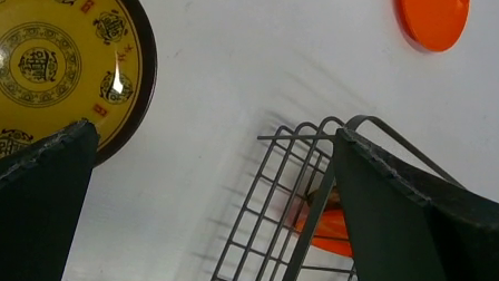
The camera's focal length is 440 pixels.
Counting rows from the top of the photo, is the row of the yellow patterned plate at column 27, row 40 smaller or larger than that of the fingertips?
The row number is smaller for the yellow patterned plate at column 27, row 40.

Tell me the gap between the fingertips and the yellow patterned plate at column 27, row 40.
I'd put it at 17.9 cm.

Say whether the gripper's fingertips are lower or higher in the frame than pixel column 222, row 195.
The gripper's fingertips are higher in the frame.

